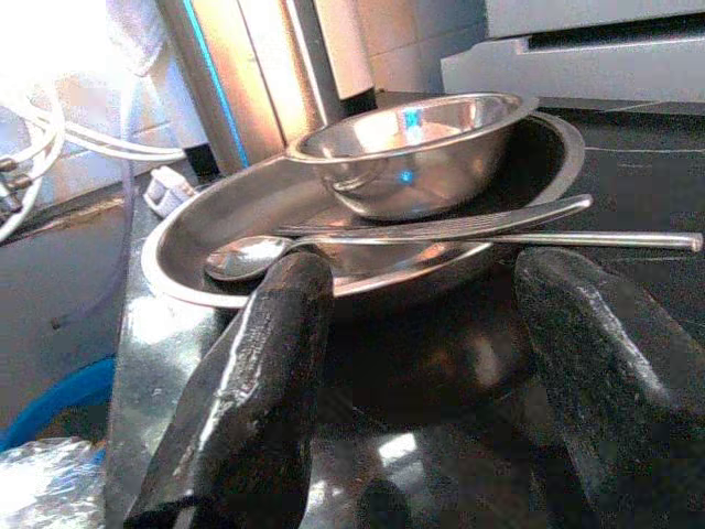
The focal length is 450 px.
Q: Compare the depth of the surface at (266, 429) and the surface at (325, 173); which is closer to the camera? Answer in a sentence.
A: For the surface at (266, 429) versus the surface at (325, 173), closer to the camera is the surface at (266, 429).
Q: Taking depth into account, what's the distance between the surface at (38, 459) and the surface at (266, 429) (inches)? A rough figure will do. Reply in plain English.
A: Straight-line distance, the surface at (38, 459) to the surface at (266, 429): 4 inches.
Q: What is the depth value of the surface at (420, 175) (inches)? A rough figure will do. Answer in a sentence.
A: The estimated depth of the surface at (420, 175) from the camera is 7 inches.
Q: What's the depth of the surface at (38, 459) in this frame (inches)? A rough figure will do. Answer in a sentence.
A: From where the picture was taken, the surface at (38, 459) is about 4 inches away.
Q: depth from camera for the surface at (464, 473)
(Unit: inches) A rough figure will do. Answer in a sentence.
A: The surface at (464, 473) lies at roughly 4 inches from the camera.
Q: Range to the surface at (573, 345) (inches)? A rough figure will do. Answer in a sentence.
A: Along the camera's viewing axis, the surface at (573, 345) is 3 inches out.
